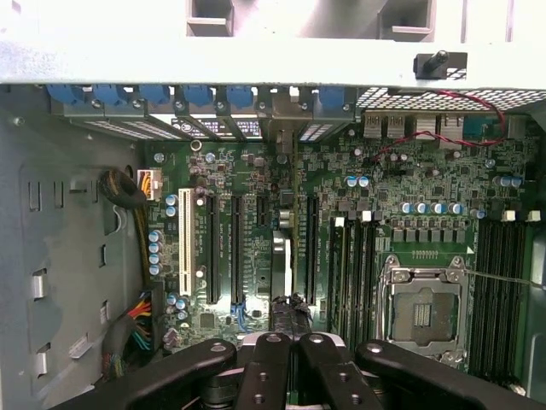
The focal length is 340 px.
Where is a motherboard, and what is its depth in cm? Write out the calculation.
Pixel: (378, 235)
Endpoints: (150, 251), (525, 251)
Span in pixels = 525 - 150 = 375 px
Physical span: about 31.1 cm
Distance from the camera = focal length * physical span / span in pixels = 340 * 31.1 / 375 = 28.2 cm
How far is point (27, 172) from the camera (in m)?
0.152
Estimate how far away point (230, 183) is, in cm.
27.5
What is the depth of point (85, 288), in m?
0.202
